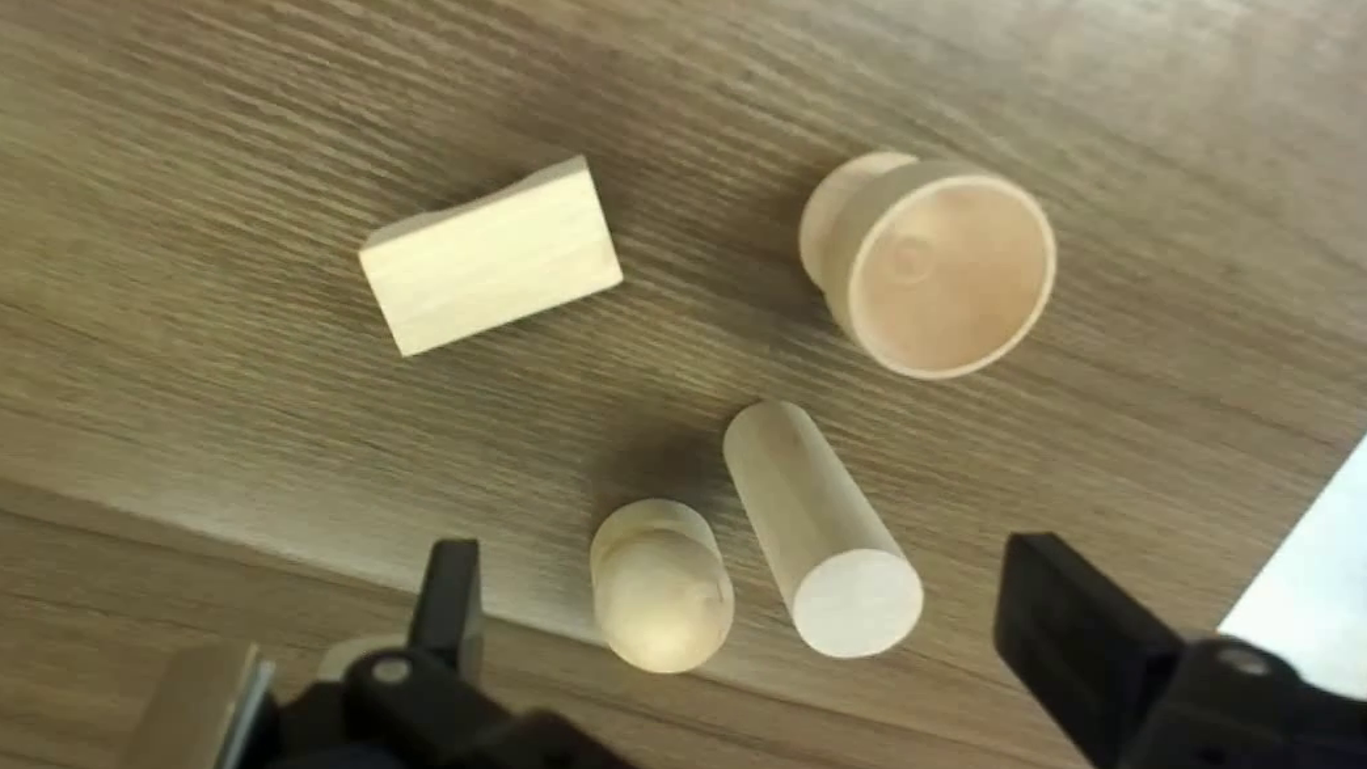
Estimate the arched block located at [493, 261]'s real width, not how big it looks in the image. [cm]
3.2
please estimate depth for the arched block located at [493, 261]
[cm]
24.8
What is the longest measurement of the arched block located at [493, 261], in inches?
2.5
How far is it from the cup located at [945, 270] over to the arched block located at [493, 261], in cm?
11.3
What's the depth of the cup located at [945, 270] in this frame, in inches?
9.4
